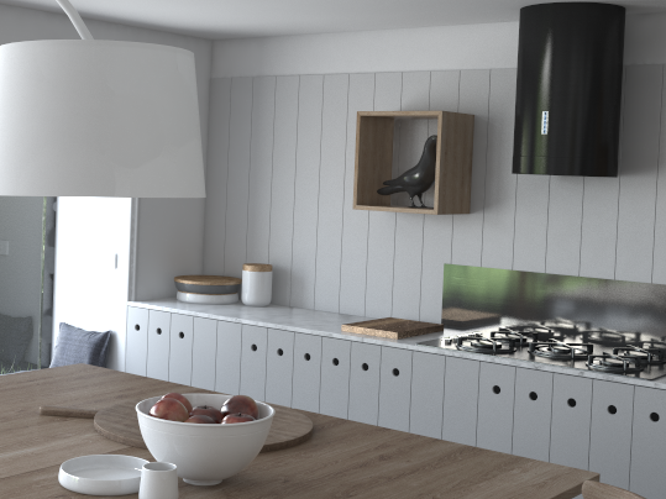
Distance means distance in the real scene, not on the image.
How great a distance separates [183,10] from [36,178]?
3.00 m

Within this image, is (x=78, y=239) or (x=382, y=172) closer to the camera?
(x=382, y=172)

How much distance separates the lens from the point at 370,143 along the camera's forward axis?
16.8ft

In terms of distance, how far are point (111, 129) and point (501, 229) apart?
3.23m

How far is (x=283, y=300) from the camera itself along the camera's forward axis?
5683 millimetres

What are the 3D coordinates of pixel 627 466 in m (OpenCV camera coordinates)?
(1.06, 0.78, 4.10)

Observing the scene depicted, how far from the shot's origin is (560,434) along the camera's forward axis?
4.24m

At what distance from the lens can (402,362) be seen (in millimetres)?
4619

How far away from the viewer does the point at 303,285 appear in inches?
221

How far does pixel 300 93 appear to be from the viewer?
5573mm

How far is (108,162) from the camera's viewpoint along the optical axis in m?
1.95

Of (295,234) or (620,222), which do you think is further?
(295,234)

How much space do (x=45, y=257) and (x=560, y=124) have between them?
290cm

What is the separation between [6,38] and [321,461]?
9.59 feet

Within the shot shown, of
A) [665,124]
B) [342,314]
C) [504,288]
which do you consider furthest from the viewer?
[342,314]

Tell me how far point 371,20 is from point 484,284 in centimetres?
131

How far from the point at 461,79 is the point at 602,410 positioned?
1.69 m

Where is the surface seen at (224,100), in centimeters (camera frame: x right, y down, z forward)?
(-59, -81, 587)

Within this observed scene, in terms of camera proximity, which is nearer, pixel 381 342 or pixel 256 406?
pixel 256 406

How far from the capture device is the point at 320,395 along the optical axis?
16.0 ft

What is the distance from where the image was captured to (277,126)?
18.6 feet

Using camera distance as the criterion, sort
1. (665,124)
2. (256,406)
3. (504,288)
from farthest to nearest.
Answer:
1. (504,288)
2. (665,124)
3. (256,406)

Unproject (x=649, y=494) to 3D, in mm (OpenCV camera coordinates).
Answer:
(1123, 872, 4055)
